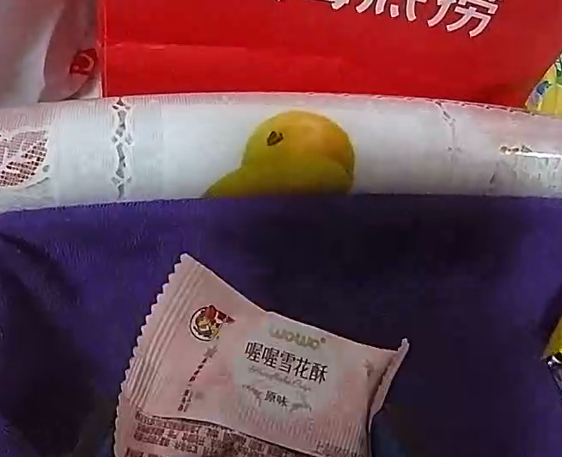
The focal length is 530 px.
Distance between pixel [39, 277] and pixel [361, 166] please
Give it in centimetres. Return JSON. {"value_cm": 11.7}
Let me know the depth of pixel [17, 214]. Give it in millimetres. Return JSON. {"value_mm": 155}
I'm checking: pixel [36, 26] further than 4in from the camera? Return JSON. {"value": true}
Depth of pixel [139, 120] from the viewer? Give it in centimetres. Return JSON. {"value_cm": 16.3}
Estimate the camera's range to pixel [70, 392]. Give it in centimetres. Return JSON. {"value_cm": 15.3}
